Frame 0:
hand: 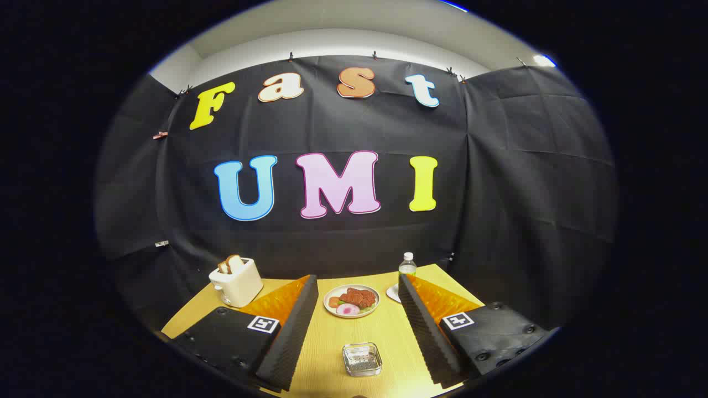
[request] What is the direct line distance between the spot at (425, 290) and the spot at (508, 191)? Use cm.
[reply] Best guess: 89.0 cm.
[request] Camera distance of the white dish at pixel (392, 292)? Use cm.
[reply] The camera is 60.6 cm from the white dish at pixel (392, 292).
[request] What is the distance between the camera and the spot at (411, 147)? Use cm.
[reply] About 79.6 cm from the camera.
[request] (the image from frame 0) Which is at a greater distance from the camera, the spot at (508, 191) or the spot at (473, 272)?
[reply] The spot at (473, 272) is further.
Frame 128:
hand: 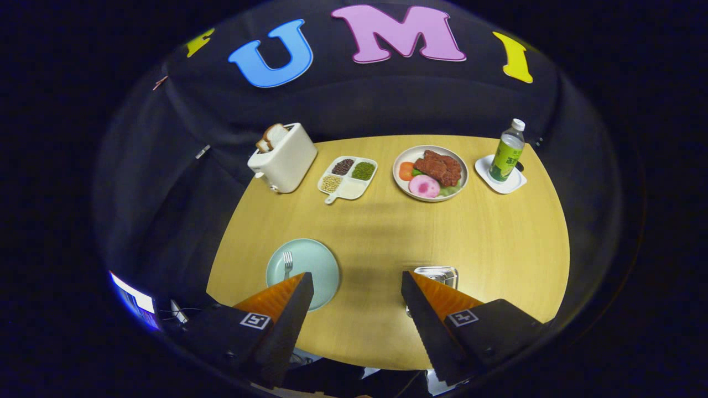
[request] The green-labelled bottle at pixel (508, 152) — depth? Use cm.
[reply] 27.7 cm, roughly.
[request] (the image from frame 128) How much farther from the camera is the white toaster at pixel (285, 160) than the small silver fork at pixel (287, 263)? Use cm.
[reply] Estimated 8.9 cm.
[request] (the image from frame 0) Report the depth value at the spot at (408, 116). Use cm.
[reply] Roughly 76.8 cm from the viewpoint.
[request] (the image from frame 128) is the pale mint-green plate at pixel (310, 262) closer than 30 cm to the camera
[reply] no
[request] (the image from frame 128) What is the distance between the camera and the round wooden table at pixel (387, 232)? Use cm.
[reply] Looks like 40.2 cm.
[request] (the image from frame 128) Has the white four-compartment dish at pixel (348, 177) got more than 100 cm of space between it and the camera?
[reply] no
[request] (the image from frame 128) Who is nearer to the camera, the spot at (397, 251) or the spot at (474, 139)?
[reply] That would be the spot at (397, 251).
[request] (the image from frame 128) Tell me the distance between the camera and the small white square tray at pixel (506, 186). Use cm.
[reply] Its depth is about 36.0 cm.
